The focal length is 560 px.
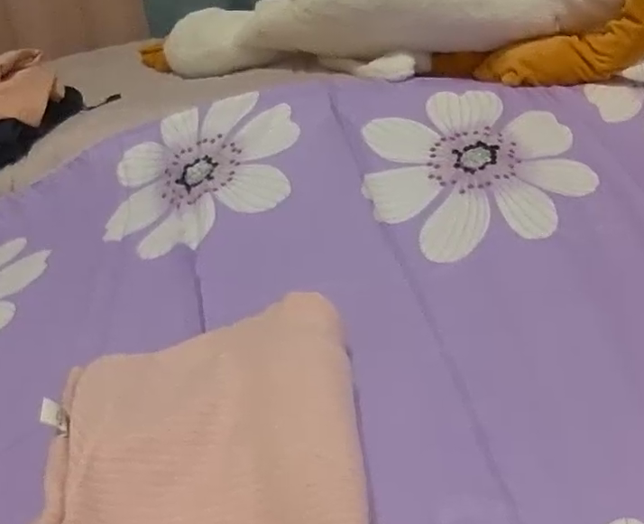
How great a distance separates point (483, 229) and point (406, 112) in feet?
0.667

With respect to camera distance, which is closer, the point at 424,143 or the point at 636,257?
the point at 636,257

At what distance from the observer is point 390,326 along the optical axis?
39.4 centimetres

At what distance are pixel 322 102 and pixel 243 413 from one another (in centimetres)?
43.7

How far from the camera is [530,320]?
1.235 ft

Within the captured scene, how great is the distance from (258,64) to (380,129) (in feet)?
1.232

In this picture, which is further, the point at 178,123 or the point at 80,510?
the point at 178,123

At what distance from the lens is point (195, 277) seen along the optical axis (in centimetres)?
48.4

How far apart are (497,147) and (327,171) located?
17.5cm

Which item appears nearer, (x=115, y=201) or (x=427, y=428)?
(x=427, y=428)

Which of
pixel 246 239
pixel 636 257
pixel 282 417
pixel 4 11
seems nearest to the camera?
pixel 282 417

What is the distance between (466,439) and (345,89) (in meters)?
0.471

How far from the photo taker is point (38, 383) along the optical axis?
1.305 feet

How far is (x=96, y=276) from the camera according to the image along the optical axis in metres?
0.522

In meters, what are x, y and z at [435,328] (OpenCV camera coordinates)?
(0.080, 0.045, 0.388)

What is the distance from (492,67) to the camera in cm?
67.4

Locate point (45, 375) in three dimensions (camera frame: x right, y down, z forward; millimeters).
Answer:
(-223, 83, 404)

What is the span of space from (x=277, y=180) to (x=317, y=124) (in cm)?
8.9

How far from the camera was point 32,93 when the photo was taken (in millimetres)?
730

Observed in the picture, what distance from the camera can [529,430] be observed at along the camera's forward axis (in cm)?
29.9

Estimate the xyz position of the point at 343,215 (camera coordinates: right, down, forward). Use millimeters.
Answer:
(20, -43, 518)

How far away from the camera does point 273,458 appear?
268 millimetres

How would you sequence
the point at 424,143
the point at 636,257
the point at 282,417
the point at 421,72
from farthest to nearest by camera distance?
1. the point at 421,72
2. the point at 424,143
3. the point at 636,257
4. the point at 282,417
